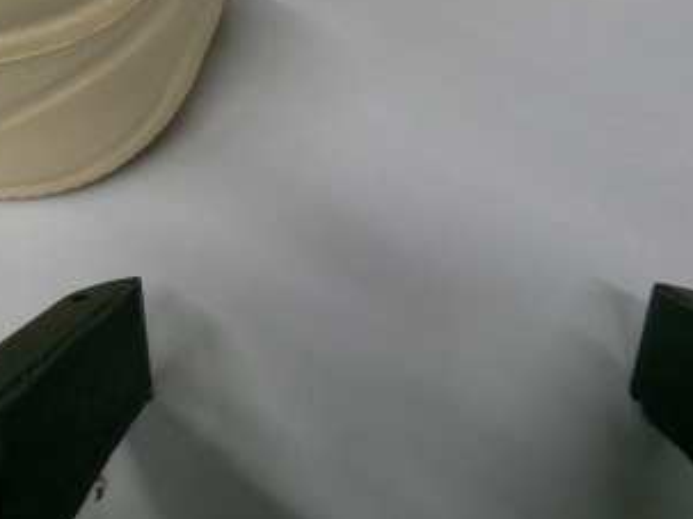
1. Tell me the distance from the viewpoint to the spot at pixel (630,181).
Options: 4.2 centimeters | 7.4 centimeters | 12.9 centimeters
12.9 centimeters
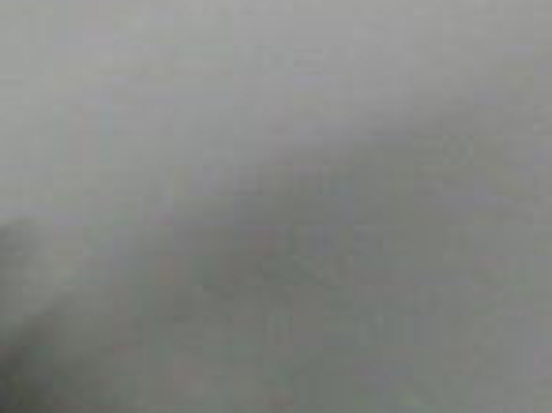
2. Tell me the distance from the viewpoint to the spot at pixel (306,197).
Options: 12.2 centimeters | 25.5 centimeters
12.2 centimeters
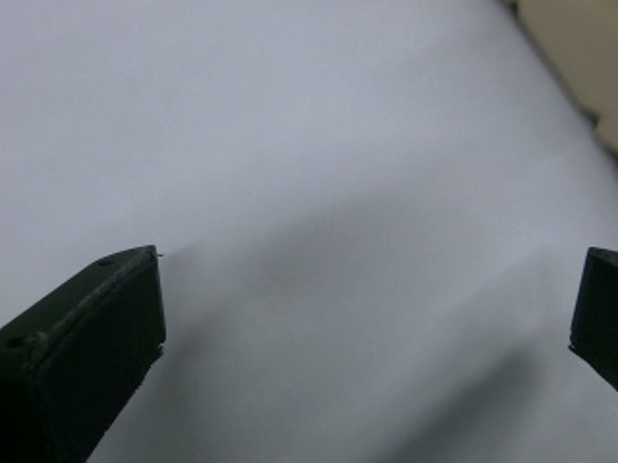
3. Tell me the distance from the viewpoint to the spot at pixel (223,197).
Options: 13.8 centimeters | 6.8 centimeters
13.8 centimeters
